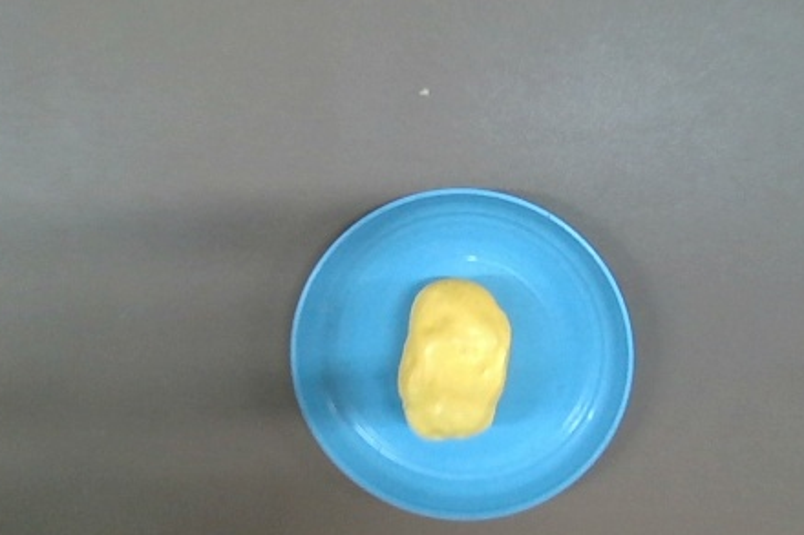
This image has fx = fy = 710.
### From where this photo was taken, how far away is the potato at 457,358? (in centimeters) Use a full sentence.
The range from the camera to the potato at 457,358 is 37.2 centimeters.

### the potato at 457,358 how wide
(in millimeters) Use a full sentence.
The true width of the potato at 457,358 is 57 millimeters.

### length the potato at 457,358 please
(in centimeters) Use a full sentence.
The estimate for the length of the potato at 457,358 is 8.8 centimeters.

